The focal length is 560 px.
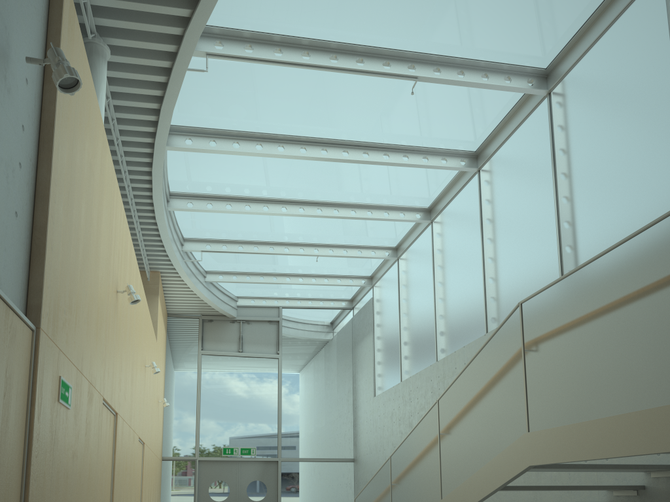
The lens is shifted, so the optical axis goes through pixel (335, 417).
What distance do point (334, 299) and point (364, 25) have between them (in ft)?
29.7

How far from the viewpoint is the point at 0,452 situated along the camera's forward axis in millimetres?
2361

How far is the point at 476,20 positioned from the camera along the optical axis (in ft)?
18.8

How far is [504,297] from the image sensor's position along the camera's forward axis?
7.47 metres

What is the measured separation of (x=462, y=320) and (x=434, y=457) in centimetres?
362

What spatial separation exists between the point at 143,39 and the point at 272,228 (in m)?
5.20

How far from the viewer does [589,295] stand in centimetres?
350

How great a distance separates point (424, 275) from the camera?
1016 centimetres

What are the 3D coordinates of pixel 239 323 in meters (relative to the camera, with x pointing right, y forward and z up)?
(-2.41, 14.07, 2.38)

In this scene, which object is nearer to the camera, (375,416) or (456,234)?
(456,234)

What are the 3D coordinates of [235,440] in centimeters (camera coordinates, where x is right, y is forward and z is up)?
(-242, 1358, -58)

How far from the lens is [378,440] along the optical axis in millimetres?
12349

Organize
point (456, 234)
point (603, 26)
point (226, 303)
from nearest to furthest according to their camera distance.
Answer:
point (603, 26) → point (456, 234) → point (226, 303)

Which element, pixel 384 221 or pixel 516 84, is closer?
pixel 516 84

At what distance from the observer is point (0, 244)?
2421 mm

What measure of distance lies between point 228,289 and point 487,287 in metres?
7.45

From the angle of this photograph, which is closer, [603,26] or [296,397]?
[603,26]

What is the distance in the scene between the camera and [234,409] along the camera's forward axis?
13.7m

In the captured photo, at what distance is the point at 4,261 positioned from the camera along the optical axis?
2.48 m

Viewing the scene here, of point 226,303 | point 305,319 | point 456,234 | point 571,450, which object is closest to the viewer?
point 571,450

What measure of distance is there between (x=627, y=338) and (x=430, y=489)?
9.65 feet

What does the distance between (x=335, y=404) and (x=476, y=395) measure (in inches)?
375

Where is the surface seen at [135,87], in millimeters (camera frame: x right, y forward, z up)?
(-2030, 5665, 3366)
